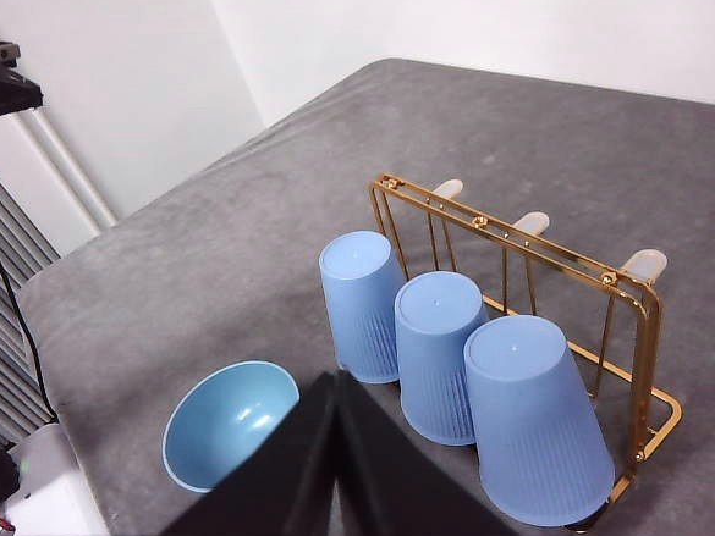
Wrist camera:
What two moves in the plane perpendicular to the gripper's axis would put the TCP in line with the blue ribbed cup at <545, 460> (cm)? 11.7 centimetres right and 14.4 centimetres down
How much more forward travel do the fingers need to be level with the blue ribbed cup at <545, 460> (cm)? about 14.0 centimetres
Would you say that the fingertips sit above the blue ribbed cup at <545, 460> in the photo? yes
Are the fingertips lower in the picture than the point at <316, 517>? no
